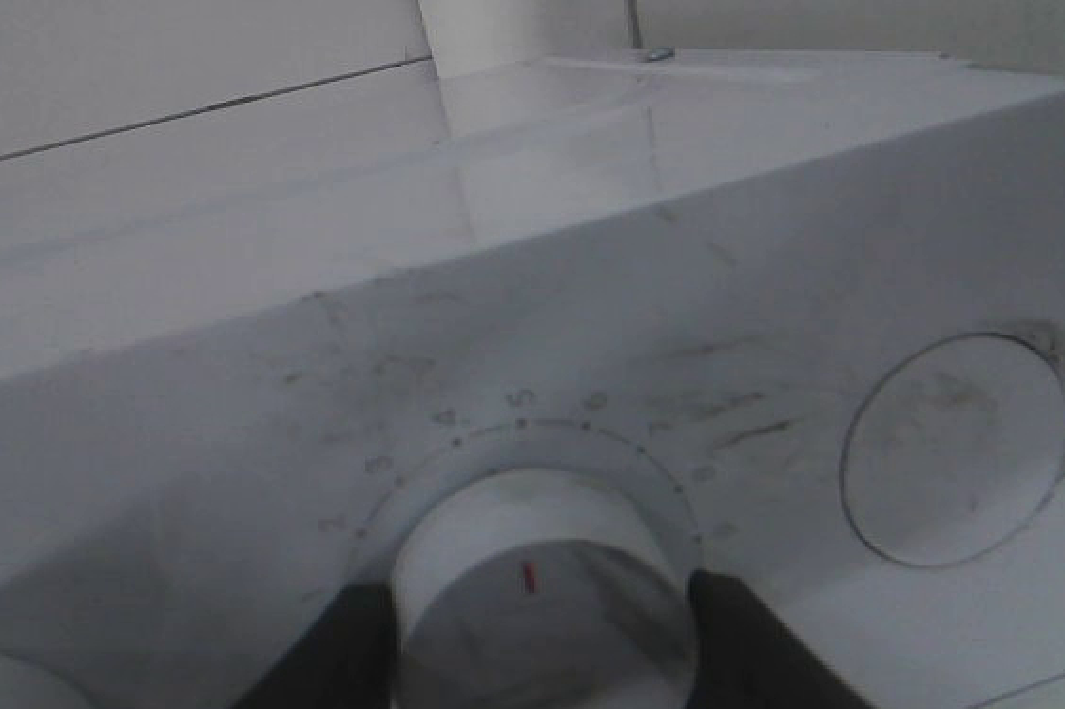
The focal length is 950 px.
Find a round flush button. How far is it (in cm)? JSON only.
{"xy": [959, 451], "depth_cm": 13.6}
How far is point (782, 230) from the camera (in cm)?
12.1
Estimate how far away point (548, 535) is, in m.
0.107
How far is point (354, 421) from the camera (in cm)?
11.6
